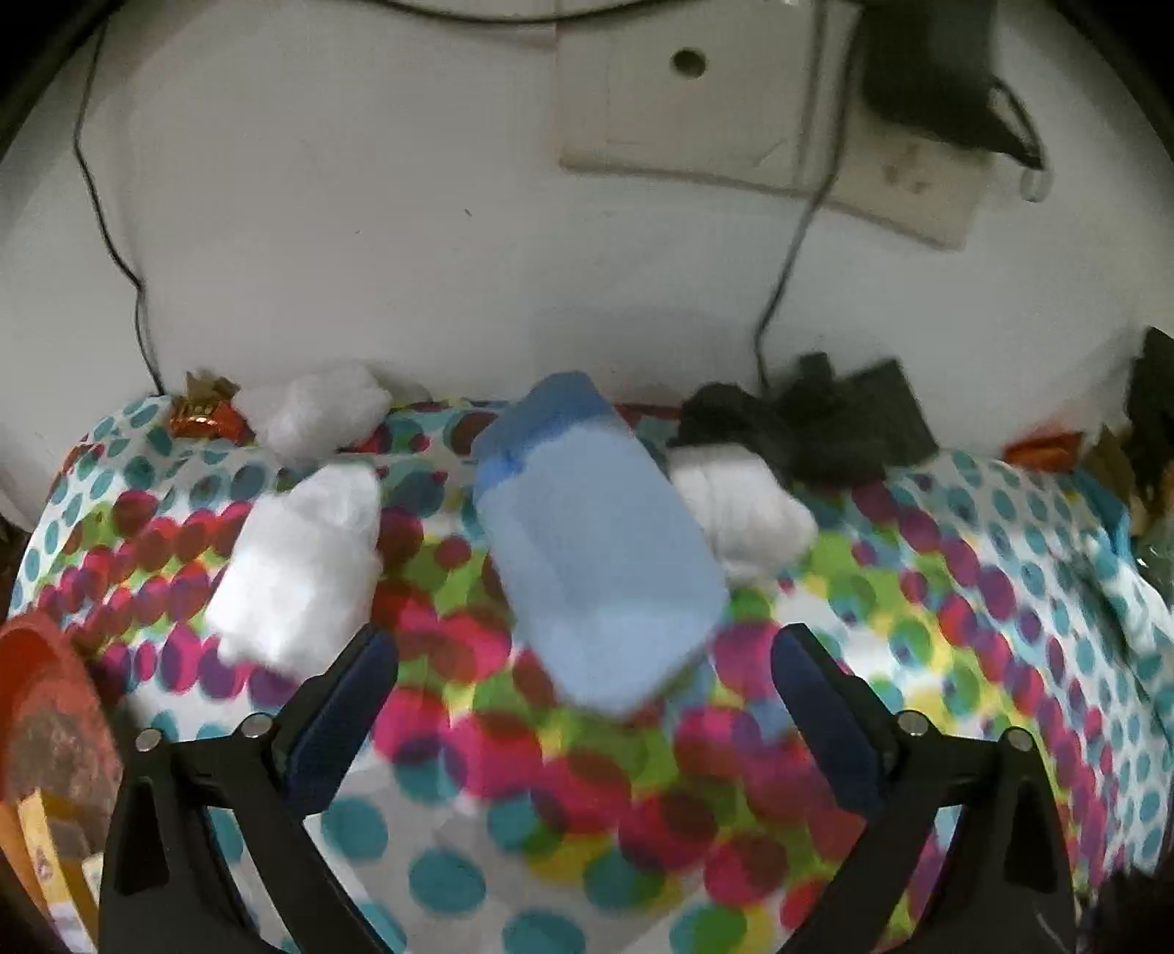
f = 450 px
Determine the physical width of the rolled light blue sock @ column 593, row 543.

~6 cm.

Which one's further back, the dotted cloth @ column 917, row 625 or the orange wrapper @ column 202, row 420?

The orange wrapper.

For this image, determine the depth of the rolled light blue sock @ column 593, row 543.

~12 cm.

